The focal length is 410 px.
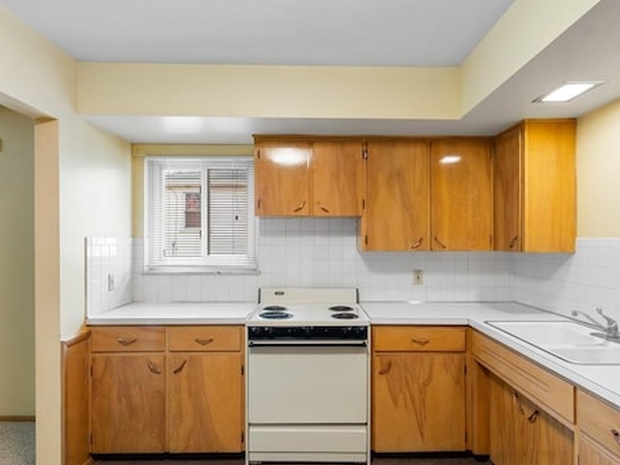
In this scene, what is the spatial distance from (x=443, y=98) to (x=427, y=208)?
2.50ft

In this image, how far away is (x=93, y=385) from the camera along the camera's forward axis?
2.51m

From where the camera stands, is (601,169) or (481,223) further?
(481,223)

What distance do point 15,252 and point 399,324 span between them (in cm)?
280

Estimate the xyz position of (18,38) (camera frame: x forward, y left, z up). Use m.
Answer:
(1.96, 1.37, 0.91)

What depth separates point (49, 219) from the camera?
2.22 meters

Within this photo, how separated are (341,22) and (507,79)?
814 millimetres

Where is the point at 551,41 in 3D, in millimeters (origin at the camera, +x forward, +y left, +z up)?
(1558, -899, 710)

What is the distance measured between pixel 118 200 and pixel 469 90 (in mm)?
2428

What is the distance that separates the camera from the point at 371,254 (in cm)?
322

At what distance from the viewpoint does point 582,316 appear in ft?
7.71

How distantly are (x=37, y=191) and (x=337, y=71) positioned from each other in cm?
180

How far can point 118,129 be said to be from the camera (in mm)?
2760

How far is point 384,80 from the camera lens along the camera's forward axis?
249cm

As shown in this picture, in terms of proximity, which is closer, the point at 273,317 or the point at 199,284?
the point at 273,317

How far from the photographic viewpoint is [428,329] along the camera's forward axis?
8.37 ft

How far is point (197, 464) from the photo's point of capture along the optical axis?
97.9 inches

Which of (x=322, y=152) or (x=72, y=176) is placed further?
(x=322, y=152)

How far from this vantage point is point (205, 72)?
245cm

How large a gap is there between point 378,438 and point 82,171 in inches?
95.2

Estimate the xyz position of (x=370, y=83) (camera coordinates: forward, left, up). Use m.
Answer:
(2.49, -0.36, 0.89)
